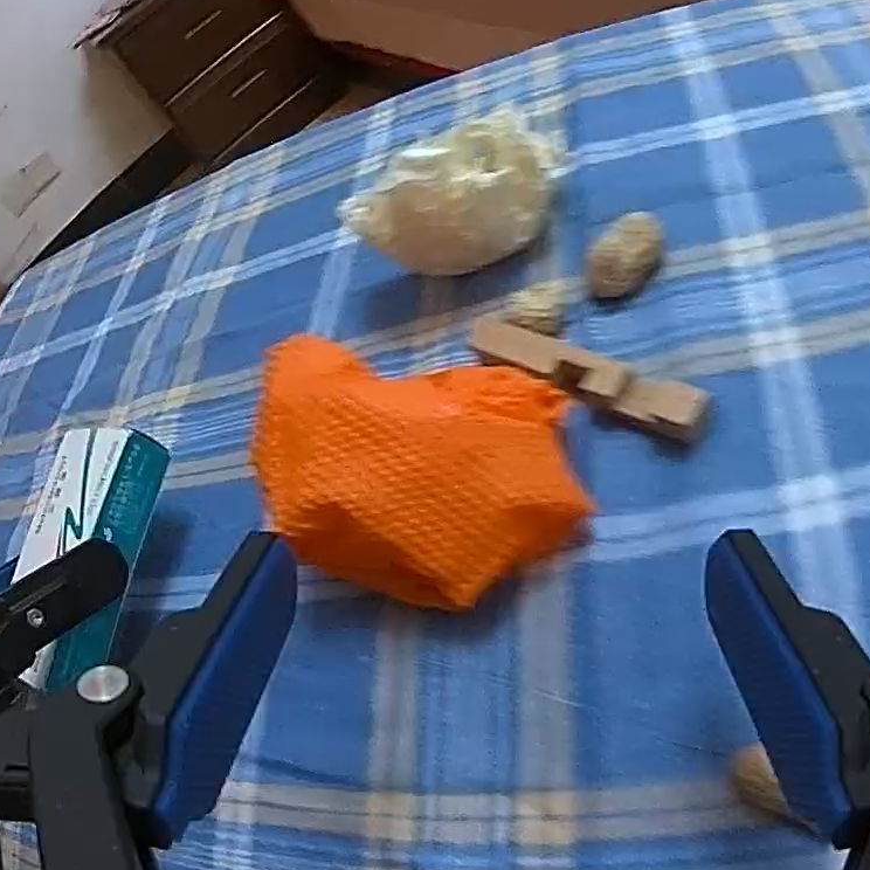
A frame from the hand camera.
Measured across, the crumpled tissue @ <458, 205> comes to 0.05 meters.
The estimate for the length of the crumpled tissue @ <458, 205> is 0.07 meters.
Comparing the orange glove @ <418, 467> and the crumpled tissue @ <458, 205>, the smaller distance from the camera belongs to the orange glove.
